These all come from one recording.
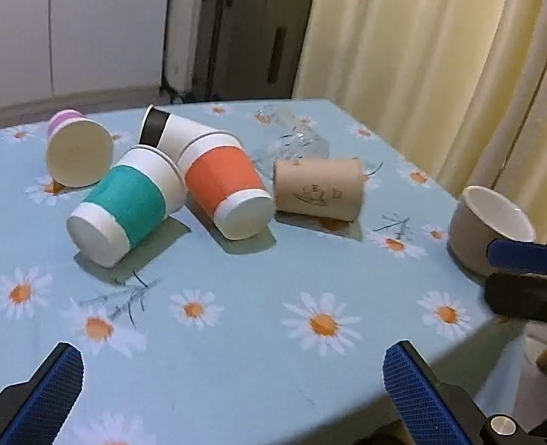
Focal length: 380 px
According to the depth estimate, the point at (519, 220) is 15.0 inches from the camera.
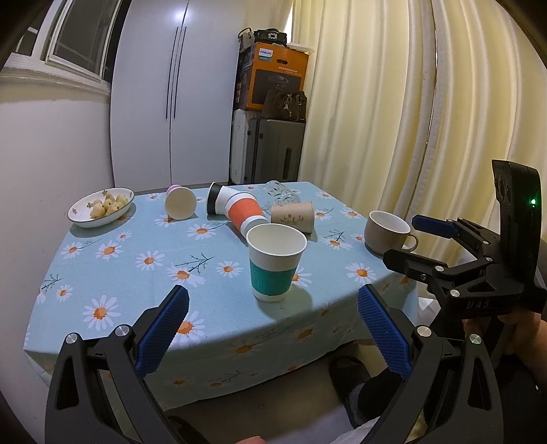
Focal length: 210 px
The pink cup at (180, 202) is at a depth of 17.1 inches.
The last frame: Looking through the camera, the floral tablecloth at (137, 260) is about 12.3 inches away.
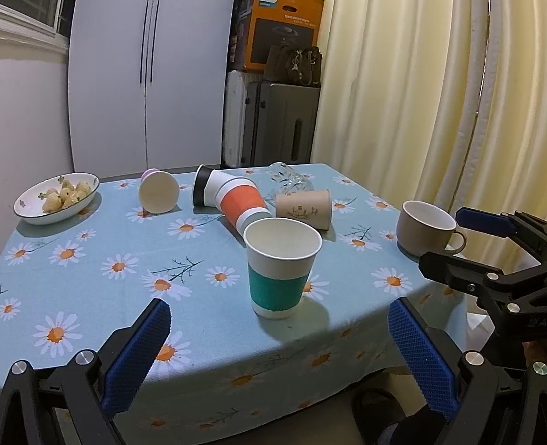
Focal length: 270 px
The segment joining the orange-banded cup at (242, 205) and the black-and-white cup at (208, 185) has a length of 3.7 inches.
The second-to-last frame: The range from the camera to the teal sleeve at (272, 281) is 10.2 inches.
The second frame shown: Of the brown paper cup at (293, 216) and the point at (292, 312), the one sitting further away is the brown paper cup at (293, 216).
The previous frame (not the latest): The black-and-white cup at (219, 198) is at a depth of 17.6 inches.
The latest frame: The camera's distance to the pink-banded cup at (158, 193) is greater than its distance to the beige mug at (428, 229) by 3.0 inches.
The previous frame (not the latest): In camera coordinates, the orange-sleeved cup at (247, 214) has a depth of 15.4 inches.
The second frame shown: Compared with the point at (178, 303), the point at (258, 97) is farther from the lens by 46.8 inches.
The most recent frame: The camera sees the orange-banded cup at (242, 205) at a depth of 15.6 inches.
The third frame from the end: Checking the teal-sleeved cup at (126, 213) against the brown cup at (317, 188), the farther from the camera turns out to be the brown cup.
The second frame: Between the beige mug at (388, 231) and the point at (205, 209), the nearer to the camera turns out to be the beige mug at (388, 231).
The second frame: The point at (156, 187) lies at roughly 59.9 inches from the camera.
